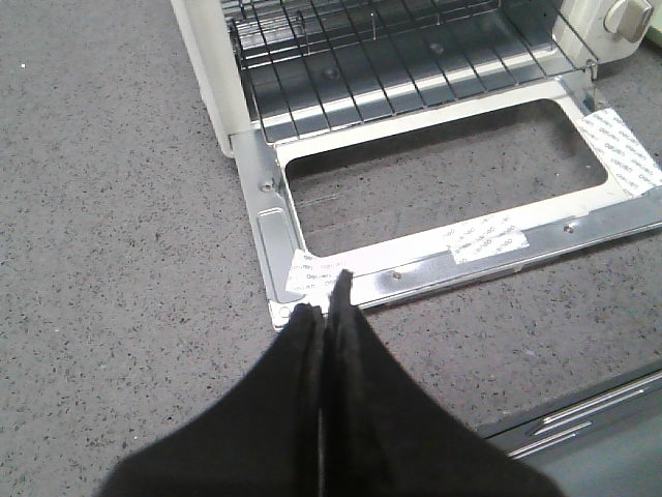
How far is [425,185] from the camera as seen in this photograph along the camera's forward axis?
1.312 ft

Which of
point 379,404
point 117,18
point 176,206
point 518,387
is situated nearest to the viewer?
point 379,404

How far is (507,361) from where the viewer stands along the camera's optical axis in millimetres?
320

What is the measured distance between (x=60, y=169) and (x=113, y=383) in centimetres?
20.3

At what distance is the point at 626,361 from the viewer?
0.316m

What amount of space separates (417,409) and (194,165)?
38.1 centimetres

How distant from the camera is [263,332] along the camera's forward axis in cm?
34.0

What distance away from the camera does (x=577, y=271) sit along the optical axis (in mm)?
352

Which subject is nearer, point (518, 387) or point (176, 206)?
point (518, 387)

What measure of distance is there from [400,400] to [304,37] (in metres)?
0.407

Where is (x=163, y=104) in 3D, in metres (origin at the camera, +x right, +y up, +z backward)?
(-0.155, 0.112, -0.470)

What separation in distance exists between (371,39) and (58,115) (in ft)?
0.959

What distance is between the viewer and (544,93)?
399 mm

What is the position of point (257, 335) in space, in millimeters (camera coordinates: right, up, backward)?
(-50, -74, -339)

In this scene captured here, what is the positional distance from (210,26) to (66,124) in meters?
0.232

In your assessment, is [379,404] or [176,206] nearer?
[379,404]

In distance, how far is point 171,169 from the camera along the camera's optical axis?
0.425 metres

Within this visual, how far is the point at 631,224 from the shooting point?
337 millimetres

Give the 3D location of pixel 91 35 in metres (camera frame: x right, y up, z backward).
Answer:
(-0.251, 0.198, -0.535)

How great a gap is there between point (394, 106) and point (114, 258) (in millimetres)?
241

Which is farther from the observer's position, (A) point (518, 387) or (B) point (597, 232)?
(B) point (597, 232)

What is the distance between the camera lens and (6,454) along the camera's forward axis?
30.6 centimetres

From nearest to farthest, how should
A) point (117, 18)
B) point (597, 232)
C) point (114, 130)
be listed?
point (597, 232), point (114, 130), point (117, 18)
